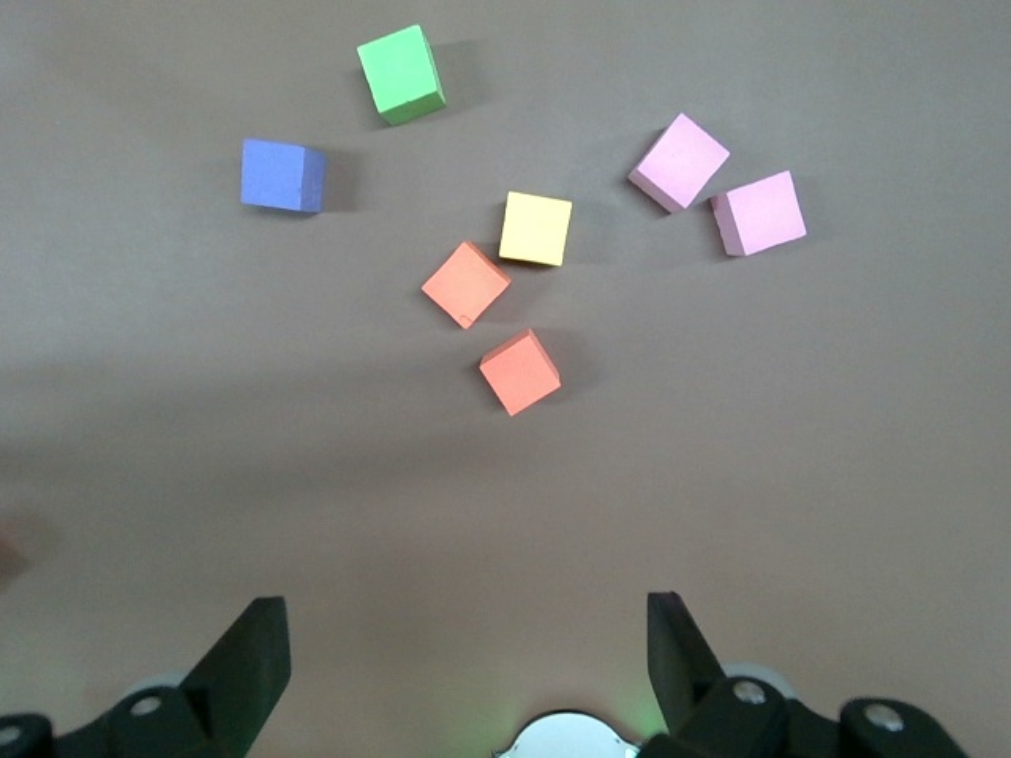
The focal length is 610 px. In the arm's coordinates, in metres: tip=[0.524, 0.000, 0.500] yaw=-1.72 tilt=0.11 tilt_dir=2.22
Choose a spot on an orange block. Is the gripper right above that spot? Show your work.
Orange block: pixel (517, 370)
Spot straight below the gripper: (528, 355)
Error right in the picture ~ -0.011 m
Error up in the picture ~ -0.015 m
Picture right, in the arm's axes = (cos(yaw), sin(yaw)) = (cos(-1.72), sin(-1.72)) = (-0.149, -0.989)
Picture up, in the arm's axes = (-sin(yaw), cos(yaw)) = (0.989, -0.149)
Move = error right * picture right + error up * picture up = -0.011 * (-0.149, -0.989) + (-0.015) * (0.989, -0.149) = (-0.013, 0.013) m
New position = tip + move = (0.524, 0.000) + (-0.013, 0.013) = (0.511, 0.013) m
Length of the move = sqrt((-0.013)**2 + 0.013**2) = 0.018 m
Lined up (within 0.02 m)? 0.018 < 0.02, so yes
